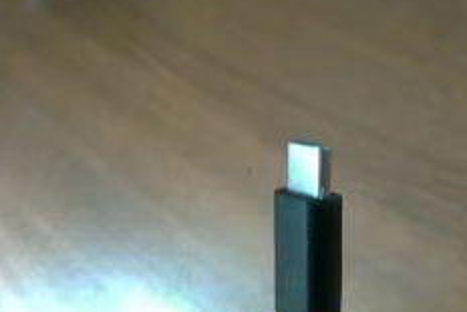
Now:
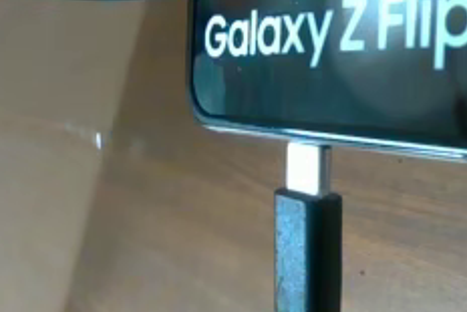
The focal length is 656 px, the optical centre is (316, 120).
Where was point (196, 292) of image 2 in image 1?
[69, 152]
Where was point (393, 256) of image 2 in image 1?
[279, 159]
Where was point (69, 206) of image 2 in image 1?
out of view
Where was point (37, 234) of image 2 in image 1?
out of view
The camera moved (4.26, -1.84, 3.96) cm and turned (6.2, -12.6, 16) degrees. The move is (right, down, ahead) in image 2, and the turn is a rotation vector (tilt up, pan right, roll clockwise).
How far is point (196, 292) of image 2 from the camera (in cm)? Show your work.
In image 1: (69, 152)
Lens distortion: small
With the camera's turn undone = (69, 152) rotated by (-6.2, 12.6, -16) degrees = (246, 265)
Parallax in x = 246 - 196 = 50 px
Pixels from centre = 246 - 316 = -70 px
Depth = (focal length × move right - pixels from centre × move ahead) / parallax = (656 × 4.26 - (-70) × 3.96) / 50 = (2794.56 - (-277.2)) / 50 = 3071.76 / 50 = 61.4 cm
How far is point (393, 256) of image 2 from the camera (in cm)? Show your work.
In image 1: (279, 159)
Lens distortion: small
With the camera's turn undone = (279, 159) rotated by (-6.2, 12.6, -16) degrees = (446, 220)
Parallax in x = 446 - 393 = 53 px
Pixels from centre = 446 - 316 = 130 px
Depth = (focal length × move right - pixels from centre × move ahead) / parallax = (656 × 4.26 - 130 × 3.96) / 53 = (2794.56 - 514.8) / 53 = 2279.76 / 53 = 43.0 cm
